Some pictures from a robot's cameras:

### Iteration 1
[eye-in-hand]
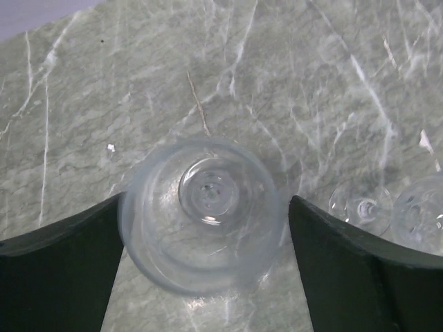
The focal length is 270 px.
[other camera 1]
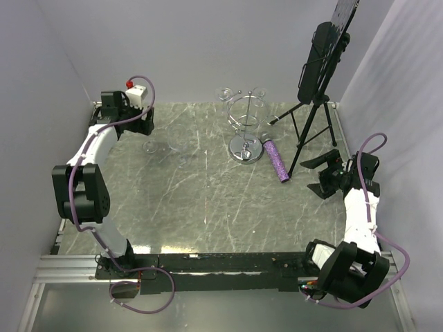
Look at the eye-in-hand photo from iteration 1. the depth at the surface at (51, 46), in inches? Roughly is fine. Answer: Roughly 13 in from the viewpoint.

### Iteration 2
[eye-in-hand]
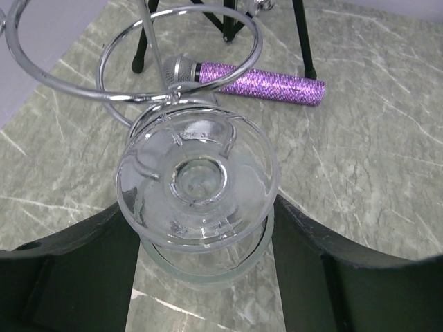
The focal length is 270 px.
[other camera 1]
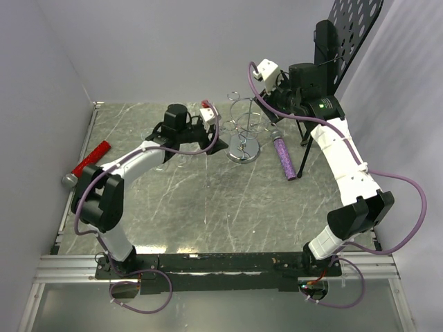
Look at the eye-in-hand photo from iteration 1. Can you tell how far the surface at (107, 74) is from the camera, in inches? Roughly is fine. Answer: About 12 in from the camera.
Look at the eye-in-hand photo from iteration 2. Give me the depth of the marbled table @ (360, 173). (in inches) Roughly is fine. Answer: The marbled table @ (360, 173) sits about 15 in away.
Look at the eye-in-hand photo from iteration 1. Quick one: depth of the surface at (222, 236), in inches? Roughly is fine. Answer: 12 in from the camera.
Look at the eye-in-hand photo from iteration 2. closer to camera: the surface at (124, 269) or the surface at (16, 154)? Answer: The surface at (124, 269) is closer to the camera.
